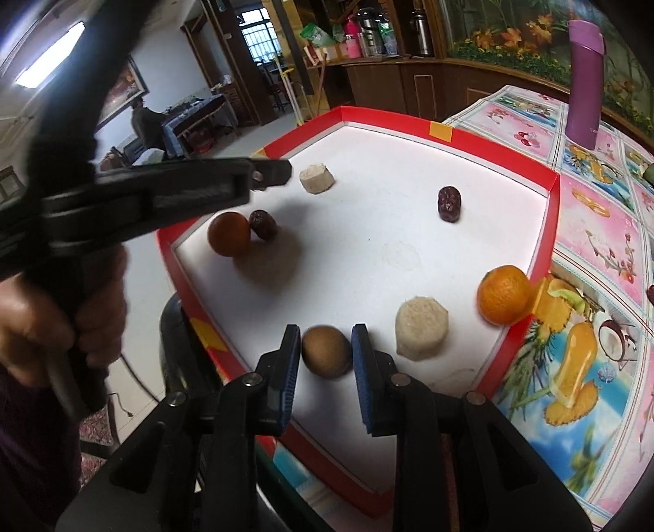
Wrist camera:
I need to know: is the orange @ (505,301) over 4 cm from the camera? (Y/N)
Y
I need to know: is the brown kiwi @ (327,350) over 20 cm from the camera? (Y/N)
N
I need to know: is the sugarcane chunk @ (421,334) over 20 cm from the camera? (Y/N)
N
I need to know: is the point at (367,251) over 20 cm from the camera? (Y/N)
N
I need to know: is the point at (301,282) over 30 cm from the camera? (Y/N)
N
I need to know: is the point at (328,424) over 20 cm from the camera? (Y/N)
N
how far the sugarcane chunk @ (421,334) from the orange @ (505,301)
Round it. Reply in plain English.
The sugarcane chunk @ (421,334) and the orange @ (505,301) are 5 cm apart.
